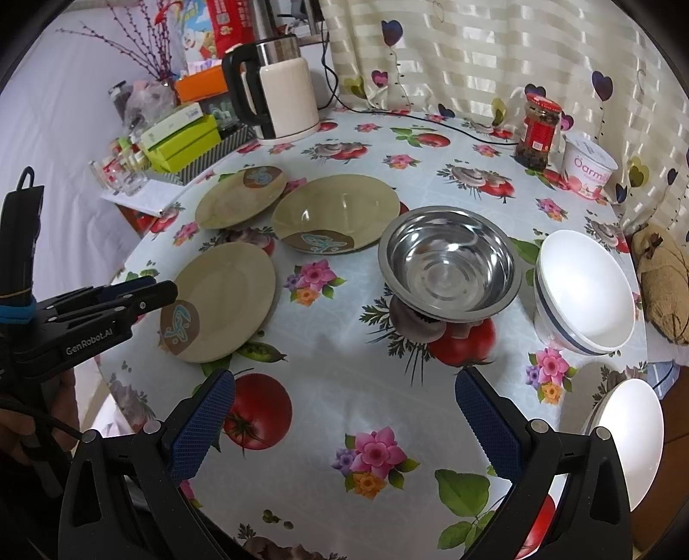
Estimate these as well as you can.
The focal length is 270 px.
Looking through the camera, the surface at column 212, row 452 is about 17.6 cm away.
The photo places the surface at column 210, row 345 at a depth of 22.8 cm.
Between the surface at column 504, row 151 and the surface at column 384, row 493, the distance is 54.7 cm.
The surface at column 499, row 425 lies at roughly 6.8 cm from the camera.
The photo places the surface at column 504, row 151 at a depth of 38.1 cm.
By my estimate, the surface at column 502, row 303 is 17.6 cm from the camera.
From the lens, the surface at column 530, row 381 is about 17.3 cm away.
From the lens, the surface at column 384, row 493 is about 14.8 cm away.
